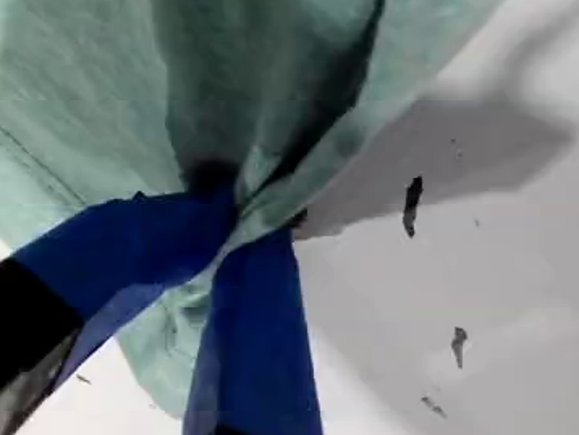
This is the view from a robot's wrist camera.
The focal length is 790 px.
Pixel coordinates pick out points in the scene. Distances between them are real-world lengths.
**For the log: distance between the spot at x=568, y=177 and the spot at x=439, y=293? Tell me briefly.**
Estimated: 3.2 cm.

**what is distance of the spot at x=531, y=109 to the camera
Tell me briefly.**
Depth: 11.7 cm.

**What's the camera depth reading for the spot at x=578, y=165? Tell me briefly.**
Depth: 12.0 cm.

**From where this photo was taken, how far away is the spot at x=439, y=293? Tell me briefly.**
14.2 cm, roughly.

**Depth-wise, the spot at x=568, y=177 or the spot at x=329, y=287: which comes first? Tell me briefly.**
The nearer one is the spot at x=568, y=177.

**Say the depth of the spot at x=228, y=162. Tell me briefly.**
I'd say 13.8 cm.

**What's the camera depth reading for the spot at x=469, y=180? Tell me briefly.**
Estimated at 12.7 cm.

